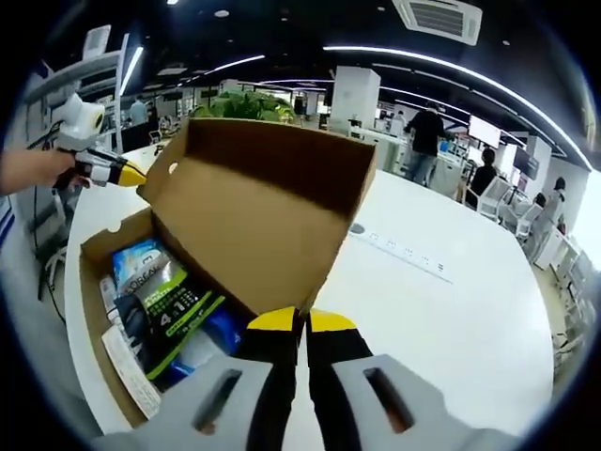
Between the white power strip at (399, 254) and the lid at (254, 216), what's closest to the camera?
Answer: The lid.
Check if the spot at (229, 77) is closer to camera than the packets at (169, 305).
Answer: No.
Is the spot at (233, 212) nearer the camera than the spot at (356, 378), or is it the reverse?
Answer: The spot at (356, 378).
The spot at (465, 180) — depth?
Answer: 81.1 inches.
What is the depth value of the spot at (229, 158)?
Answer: 9.2 inches.
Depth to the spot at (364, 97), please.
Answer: 173.1 inches.
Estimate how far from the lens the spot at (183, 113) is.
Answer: 191.9 inches.
